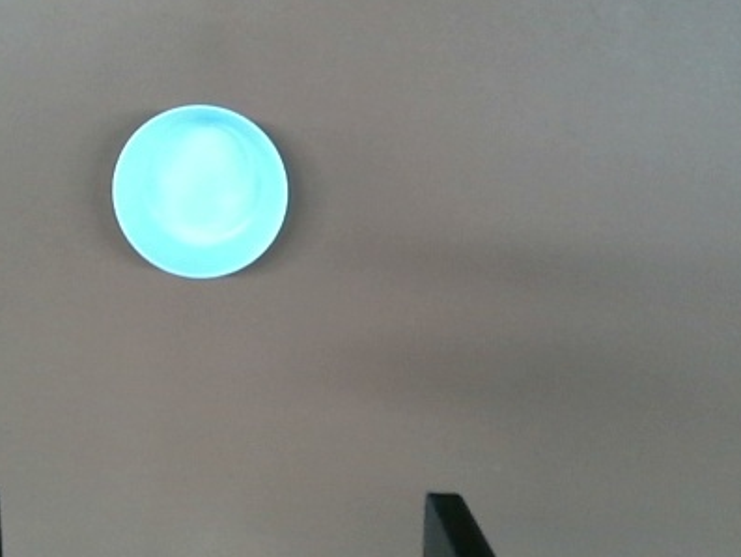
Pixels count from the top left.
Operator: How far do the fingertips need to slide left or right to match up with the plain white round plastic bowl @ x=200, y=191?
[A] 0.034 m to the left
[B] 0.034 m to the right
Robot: A
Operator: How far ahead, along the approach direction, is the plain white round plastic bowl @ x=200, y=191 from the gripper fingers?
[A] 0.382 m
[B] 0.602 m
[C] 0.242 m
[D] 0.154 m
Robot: A
